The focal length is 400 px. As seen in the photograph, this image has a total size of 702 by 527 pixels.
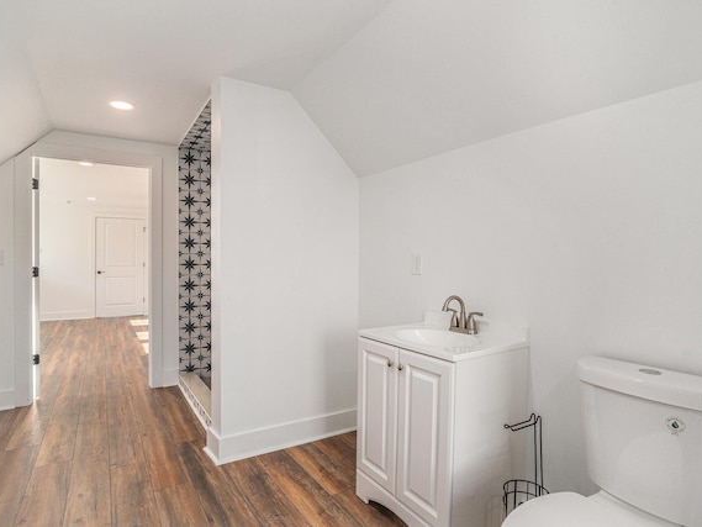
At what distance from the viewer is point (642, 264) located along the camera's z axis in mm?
1391

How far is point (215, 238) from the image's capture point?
2.29 metres

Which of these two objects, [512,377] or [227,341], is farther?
[227,341]

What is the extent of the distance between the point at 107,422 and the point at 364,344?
2.12 m

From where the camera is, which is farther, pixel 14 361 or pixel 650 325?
pixel 14 361

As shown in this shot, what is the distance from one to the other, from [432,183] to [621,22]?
109 centimetres

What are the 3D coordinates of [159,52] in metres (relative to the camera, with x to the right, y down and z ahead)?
(-0.97, -1.07, 1.99)

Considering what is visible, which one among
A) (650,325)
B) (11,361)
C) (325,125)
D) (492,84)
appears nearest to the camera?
(650,325)

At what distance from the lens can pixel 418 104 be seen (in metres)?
1.98

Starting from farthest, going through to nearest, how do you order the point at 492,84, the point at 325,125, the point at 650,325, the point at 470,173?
the point at 325,125 > the point at 470,173 > the point at 492,84 > the point at 650,325

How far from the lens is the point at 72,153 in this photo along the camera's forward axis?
3218mm

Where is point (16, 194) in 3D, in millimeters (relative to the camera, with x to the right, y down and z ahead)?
(-2615, -539, 3042)

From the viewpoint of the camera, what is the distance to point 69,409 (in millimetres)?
3025

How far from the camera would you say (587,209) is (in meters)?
1.53

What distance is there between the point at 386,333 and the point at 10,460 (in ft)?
7.54

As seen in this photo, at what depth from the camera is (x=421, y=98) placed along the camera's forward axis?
1.95 m

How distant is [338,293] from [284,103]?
1282 mm

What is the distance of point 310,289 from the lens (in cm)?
260

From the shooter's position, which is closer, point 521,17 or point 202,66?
point 521,17

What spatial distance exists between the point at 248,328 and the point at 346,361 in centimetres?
76

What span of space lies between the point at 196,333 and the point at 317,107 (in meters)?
2.45

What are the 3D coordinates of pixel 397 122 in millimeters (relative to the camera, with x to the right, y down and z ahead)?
(253, -764, 2158)

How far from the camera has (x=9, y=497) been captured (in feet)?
6.21
